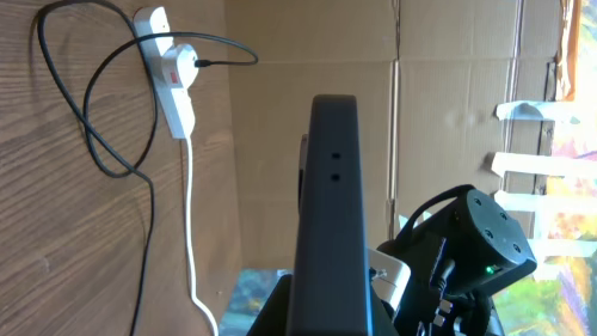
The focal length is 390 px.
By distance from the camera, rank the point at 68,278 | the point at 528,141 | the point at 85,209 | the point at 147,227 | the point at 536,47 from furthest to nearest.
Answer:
the point at 528,141 > the point at 536,47 > the point at 147,227 > the point at 85,209 > the point at 68,278

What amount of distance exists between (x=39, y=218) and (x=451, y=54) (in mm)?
962

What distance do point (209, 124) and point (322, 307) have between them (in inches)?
31.89

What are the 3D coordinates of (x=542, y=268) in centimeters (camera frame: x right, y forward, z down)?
(73.0, 114.4, 29.9)

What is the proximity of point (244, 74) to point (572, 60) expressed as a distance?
86.0cm

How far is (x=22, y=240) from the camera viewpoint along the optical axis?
0.324 meters

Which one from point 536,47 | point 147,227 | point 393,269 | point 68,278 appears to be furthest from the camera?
point 536,47

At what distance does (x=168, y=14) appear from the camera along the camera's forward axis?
0.627m

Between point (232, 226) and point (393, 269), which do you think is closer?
point (393, 269)

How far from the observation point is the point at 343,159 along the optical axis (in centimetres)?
9.7

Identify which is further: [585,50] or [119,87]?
[585,50]

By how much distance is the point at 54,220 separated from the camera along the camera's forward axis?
36.2 cm

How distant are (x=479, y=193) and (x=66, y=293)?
380 mm

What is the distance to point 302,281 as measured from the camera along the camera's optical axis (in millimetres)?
72

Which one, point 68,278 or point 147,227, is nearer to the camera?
point 68,278

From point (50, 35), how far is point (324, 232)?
1.273ft

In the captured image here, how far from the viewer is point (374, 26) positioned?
38.87 inches

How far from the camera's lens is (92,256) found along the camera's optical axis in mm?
421

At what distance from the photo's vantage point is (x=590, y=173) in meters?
1.061

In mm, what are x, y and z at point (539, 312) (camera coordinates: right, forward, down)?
(743, 1185, 445)

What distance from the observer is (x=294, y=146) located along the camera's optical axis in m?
1.073

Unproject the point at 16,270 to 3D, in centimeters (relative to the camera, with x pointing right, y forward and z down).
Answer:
(-22.7, 31.7, 8.2)

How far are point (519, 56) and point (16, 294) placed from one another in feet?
3.650
